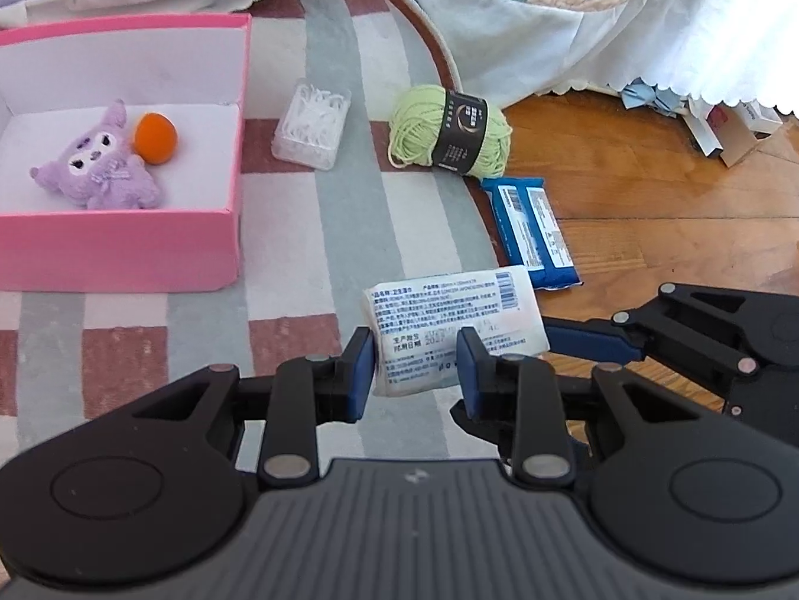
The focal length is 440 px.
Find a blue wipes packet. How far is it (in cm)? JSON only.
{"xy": [532, 240], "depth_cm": 41.8}
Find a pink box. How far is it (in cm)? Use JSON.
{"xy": [40, 237], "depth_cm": 20.2}
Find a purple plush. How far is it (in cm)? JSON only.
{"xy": [99, 173], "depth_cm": 28.7}
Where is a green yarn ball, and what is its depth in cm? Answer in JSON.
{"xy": [414, 122], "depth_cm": 39.5}
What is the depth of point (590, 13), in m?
0.42
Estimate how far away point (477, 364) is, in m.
0.11
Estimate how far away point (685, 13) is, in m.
0.49
